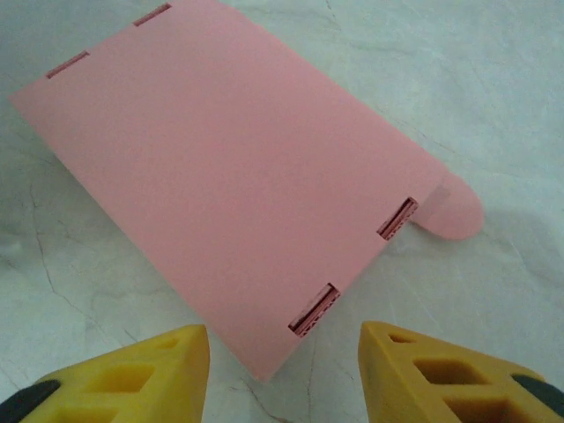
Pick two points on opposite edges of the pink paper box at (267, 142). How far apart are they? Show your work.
Actual span ≈ 10.4 cm
Opposite edges: (144, 253), (334, 83)
Apparent span = √((334 − 144)² + (253 − 83)²) = 255 px
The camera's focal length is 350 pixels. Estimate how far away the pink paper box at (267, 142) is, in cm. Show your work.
Depth = focal length × actual span ÷ apparent span = 350 × 10.4 ÷ 255 = 14.3 cm
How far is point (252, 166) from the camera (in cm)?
13.3
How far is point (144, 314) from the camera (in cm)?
14.9
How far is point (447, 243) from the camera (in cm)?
17.2
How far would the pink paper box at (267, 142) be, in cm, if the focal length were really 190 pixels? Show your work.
Depth = focal length × actual span ÷ apparent span = 190 × 10.4 ÷ 255 = 7.7 cm
